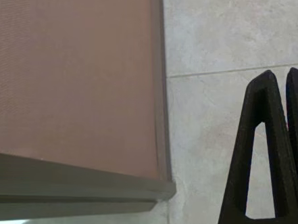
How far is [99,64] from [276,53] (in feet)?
1.09

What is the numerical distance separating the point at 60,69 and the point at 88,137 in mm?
74

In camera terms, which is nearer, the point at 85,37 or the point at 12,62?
the point at 12,62

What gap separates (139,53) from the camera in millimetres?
621

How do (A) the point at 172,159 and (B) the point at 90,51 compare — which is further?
(A) the point at 172,159

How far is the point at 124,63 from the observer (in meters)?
0.56

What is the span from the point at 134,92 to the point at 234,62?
0.20 m

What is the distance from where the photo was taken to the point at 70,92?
1.343 feet

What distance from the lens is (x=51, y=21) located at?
1.277 ft

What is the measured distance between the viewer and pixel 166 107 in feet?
2.36

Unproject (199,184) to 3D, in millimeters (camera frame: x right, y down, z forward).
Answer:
(79, 113, 691)

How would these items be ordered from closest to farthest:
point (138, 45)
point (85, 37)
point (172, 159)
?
point (85, 37) < point (138, 45) < point (172, 159)

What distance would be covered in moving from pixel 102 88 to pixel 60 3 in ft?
0.35

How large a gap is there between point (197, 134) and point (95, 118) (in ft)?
0.93

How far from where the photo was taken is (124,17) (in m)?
0.58

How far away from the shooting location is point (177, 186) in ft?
2.30

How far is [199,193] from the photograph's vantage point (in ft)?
2.26

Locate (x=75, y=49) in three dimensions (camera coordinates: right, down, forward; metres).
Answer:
(-0.065, -0.057, 0.427)

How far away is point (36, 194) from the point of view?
32.4cm

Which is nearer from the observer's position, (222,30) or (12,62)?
(12,62)

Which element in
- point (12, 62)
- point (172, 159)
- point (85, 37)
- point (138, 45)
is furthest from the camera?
point (172, 159)

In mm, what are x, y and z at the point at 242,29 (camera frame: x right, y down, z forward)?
(153, -137, 716)

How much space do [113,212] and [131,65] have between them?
186mm
